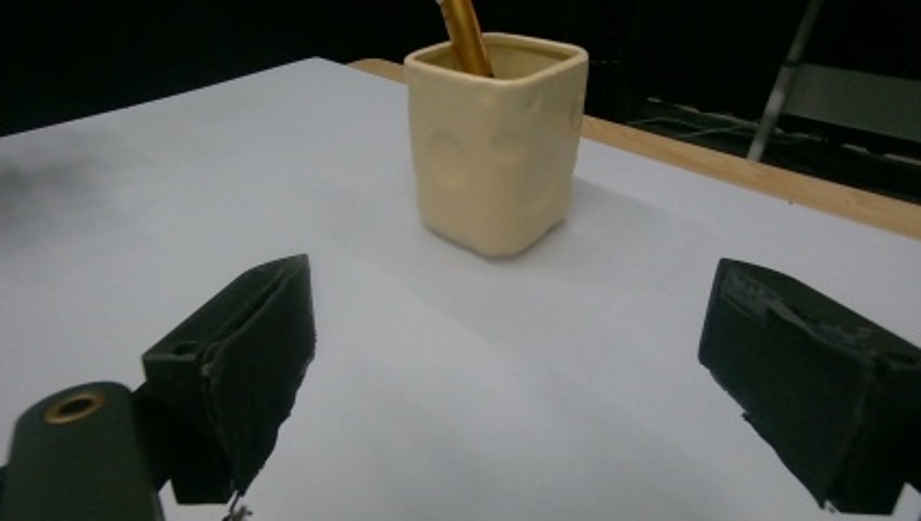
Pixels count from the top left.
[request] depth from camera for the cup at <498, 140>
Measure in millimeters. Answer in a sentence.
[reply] Measured from the camera, the cup at <498, 140> is 236 mm away.
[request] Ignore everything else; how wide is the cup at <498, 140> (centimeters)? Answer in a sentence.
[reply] To grasp the cup at <498, 140>, the gripper must open about 9.9 cm.
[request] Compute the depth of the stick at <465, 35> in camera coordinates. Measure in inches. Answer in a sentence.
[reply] The stick at <465, 35> has a depth from the camera of 10.5 in.
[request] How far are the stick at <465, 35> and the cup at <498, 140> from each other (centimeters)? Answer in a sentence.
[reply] In the real scene, the stick at <465, 35> and the cup at <498, 140> are separated by 7.5 cm, point to point.
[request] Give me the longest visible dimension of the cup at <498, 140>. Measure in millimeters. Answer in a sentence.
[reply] Measured end to end, the cup at <498, 140> is approximately 140 mm.
